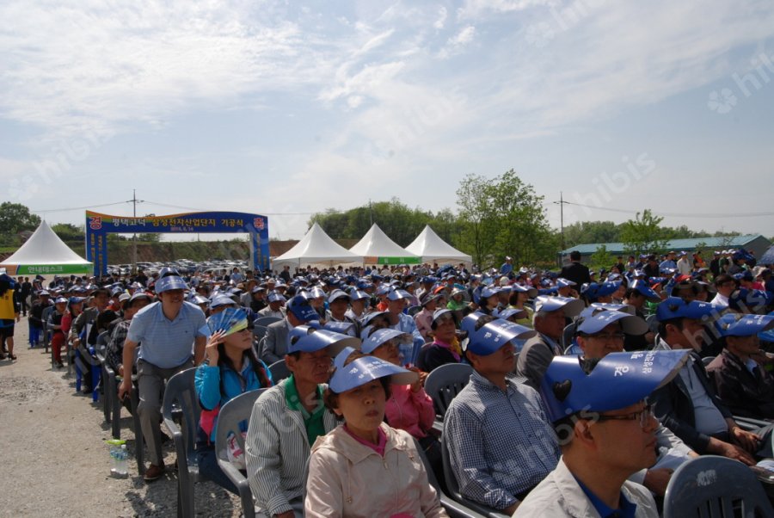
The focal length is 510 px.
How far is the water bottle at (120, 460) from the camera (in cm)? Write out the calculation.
Edge pixels: (122, 443), (122, 478)
Physical size ≈ 33.7 cm
Size in the image = 478 - 443 = 35 px
Depth = focal length * physical size / size in the image = 510 * 33.7 / 35 = 491.1 cm
